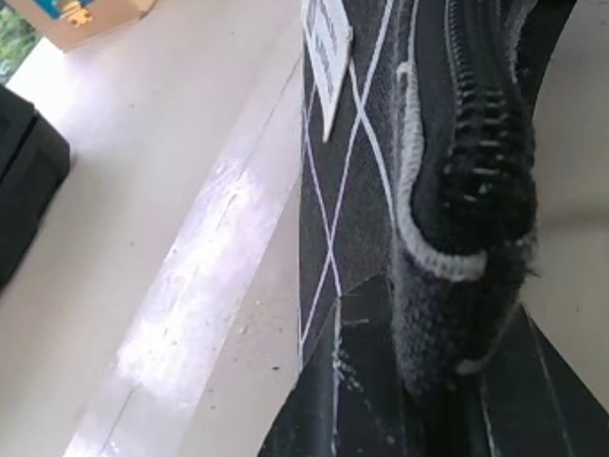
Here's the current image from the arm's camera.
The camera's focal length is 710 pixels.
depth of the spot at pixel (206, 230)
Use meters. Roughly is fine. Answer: 0.26
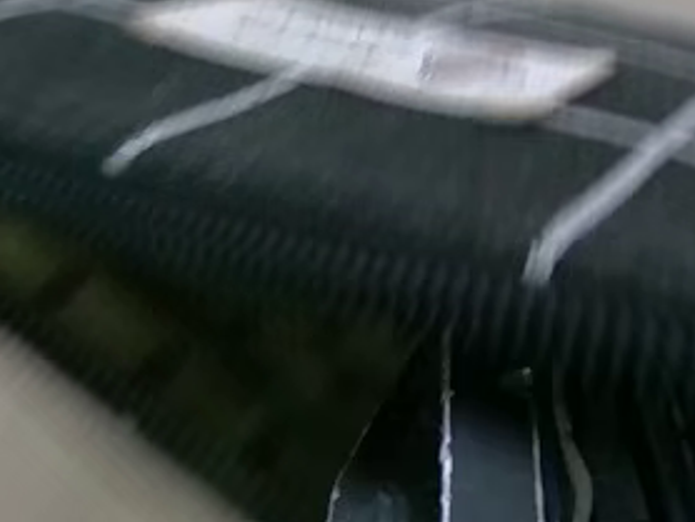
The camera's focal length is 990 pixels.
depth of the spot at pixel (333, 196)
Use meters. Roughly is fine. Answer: 0.07
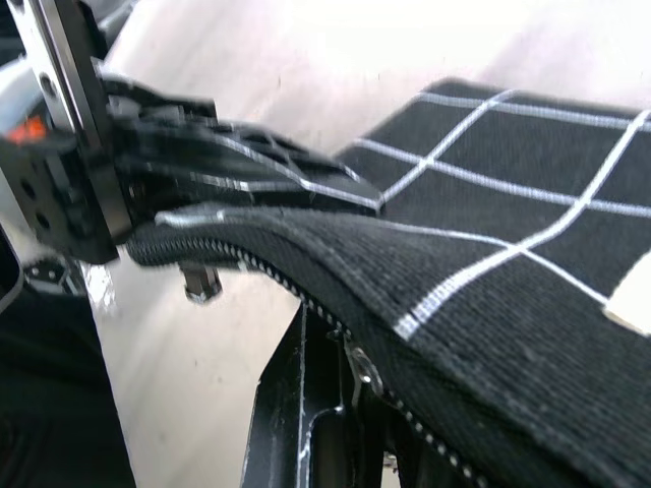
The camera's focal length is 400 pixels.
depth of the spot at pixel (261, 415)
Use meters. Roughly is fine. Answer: 0.06
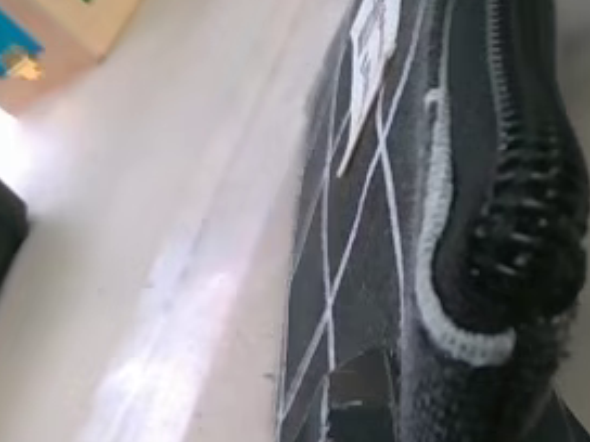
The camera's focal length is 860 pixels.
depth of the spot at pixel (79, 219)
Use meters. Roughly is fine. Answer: 0.36
